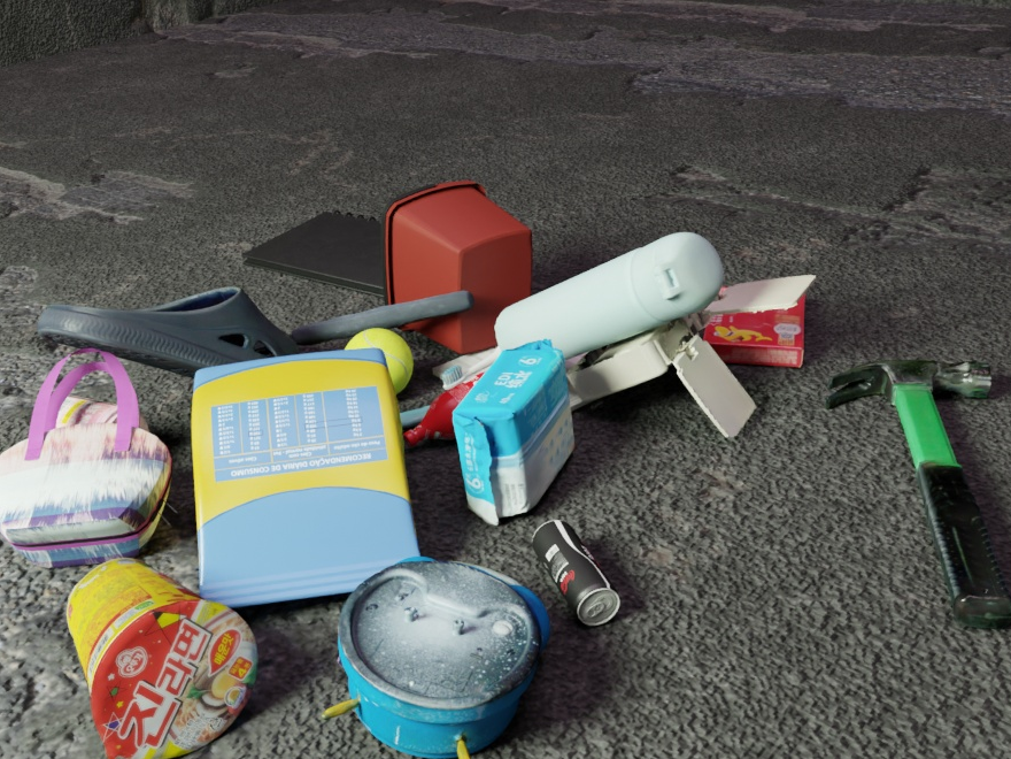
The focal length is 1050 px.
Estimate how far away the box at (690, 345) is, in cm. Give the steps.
Edge pixels: (569, 397), (815, 279)
Real size across the view ~ 23.3 cm
Size in the image = sqrt((815 - 569)**2 + (397 - 279)**2) = 273 px
Depth = focal length * real size / size in the image = 1050 * 23.3 / 273 = 89.6 cm
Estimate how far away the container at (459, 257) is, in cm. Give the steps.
Edge pixels: (460, 181), (461, 355)
Real size across the view ~ 17.5 cm
Size in the image = sqrt((461 - 460)**2 + (355 - 181)**2) = 174 px
Depth = focal length * real size / size in the image = 1050 * 17.5 / 174 = 105.6 cm
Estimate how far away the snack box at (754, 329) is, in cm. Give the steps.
Edge pixels: (703, 333), (805, 333)
Real size across the view ~ 9.8 cm
Size in the image = 805 - 703 = 102 px
Depth = focal length * real size / size in the image = 1050 * 9.8 / 102 = 100.9 cm
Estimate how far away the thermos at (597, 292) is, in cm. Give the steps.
Edge pixels: (499, 348), (719, 255)
Real size across the view ~ 20.2 cm
Size in the image = sqrt((719 - 499)**2 + (348 - 255)**2) = 239 px
Depth = focal length * real size / size in the image = 1050 * 20.2 / 239 = 88.7 cm
